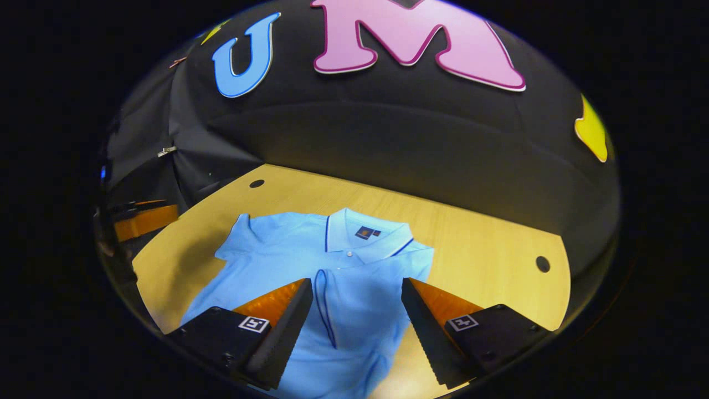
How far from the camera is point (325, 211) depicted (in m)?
0.412

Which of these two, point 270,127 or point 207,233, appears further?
point 270,127

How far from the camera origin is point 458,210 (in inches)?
15.45

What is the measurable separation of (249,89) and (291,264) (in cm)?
47.5

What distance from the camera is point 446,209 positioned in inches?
15.70

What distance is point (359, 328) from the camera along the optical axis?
0.179 meters

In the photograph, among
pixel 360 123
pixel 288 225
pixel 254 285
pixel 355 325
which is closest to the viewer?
pixel 355 325

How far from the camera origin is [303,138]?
431 millimetres

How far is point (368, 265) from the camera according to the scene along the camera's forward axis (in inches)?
10.90

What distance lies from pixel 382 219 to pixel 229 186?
59.1 cm

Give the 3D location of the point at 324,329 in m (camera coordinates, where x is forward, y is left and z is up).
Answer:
(0.180, 0.042, -0.192)

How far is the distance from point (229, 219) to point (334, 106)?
41.3cm

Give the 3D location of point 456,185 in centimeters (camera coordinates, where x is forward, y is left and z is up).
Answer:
(34.7, -22.3, 4.6)

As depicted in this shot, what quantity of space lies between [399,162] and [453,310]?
1.131 ft

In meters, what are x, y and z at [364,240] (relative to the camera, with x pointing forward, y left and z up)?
(0.327, -0.017, -0.078)

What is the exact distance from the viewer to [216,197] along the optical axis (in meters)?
0.505

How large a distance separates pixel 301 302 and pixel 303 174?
53.1cm

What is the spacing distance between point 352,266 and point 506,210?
15.37 inches

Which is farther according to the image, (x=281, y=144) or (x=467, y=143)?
(x=281, y=144)

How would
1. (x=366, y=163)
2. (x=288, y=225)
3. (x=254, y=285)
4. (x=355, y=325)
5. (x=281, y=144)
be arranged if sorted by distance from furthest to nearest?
(x=281, y=144) > (x=366, y=163) > (x=288, y=225) > (x=254, y=285) > (x=355, y=325)

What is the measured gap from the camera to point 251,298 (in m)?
0.210

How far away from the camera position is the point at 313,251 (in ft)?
0.977

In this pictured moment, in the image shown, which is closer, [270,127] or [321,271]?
[321,271]
